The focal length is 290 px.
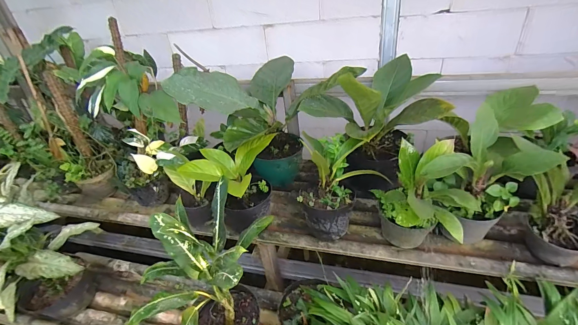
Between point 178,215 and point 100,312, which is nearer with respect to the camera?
point 178,215

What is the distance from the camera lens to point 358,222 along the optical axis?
3.430 feet

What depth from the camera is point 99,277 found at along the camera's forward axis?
1345 mm

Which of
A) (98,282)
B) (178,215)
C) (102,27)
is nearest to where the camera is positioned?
(178,215)

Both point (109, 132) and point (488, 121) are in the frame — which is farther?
point (109, 132)

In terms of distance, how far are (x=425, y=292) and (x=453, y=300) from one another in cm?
8.1

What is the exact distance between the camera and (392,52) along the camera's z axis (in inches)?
58.78

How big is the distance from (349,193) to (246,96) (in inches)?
21.45

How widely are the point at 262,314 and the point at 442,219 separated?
755 millimetres

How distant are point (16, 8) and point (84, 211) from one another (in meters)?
1.248

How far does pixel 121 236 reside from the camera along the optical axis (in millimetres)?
1476

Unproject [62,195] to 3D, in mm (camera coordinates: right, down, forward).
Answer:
(-1063, 154, 1358)

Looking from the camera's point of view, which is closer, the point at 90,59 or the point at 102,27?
the point at 90,59

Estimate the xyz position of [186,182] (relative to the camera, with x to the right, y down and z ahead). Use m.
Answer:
(-0.396, 0.078, 1.114)

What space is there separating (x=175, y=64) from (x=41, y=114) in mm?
598

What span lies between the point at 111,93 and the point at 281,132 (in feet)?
2.129

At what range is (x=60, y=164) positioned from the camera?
1276mm

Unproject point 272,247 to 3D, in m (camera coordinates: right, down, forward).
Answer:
(-0.065, 0.325, 1.112)

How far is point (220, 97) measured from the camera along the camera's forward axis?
41.60 inches

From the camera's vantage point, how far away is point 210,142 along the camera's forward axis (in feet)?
4.340

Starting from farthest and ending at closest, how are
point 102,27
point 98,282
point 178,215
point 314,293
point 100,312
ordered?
1. point 102,27
2. point 98,282
3. point 100,312
4. point 314,293
5. point 178,215

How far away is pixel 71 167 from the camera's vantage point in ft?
4.124

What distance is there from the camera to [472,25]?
1350mm
